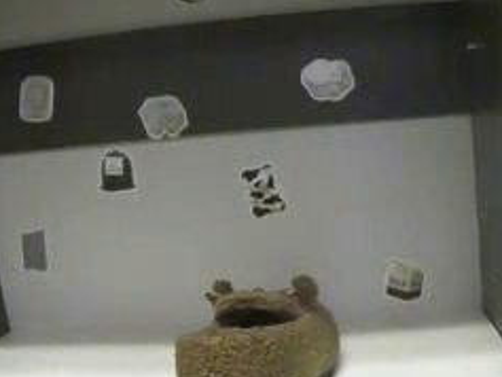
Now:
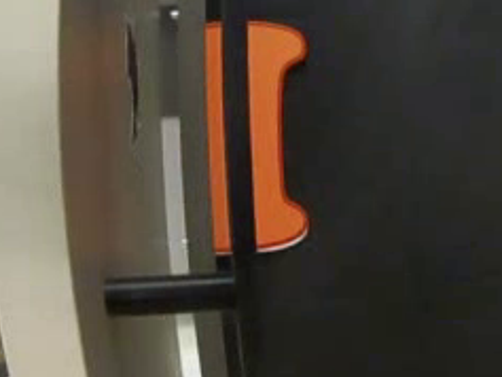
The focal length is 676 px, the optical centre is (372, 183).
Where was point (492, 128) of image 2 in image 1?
out of view
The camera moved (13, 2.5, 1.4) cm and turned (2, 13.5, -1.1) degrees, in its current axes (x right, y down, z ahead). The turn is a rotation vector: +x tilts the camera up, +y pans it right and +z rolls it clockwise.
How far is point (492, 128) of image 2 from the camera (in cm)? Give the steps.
Match in image 1: out of view, so can't triangulate
Depth by eye: about 92.7 cm
